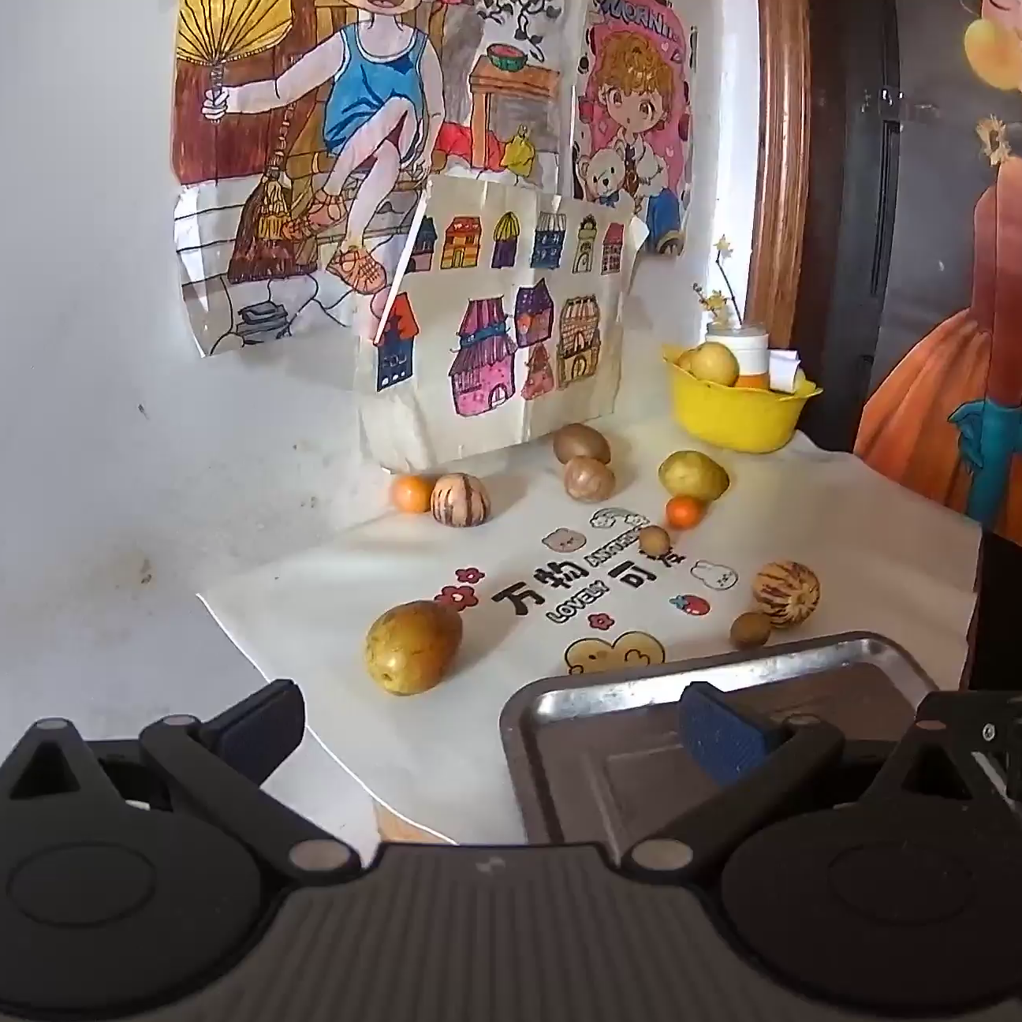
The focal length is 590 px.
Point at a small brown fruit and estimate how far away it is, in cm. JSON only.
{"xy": [750, 630], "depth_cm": 38.5}
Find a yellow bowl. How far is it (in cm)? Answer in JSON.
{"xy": [738, 412], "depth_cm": 64.8}
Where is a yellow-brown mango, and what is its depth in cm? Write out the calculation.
Location: (412, 646)
Endpoints: (363, 648), (459, 648)
Size in pixels = 459 - 363 = 96 px
Actual size ≈ 5.6 cm
Depth = focal length · actual size / size in pixels = 590 · 5.6 / 96 = 34.4 cm
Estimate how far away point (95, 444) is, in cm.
32.3
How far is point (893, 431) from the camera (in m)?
0.83
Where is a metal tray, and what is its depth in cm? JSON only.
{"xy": [565, 699], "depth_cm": 32.7}
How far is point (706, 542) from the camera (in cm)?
51.7
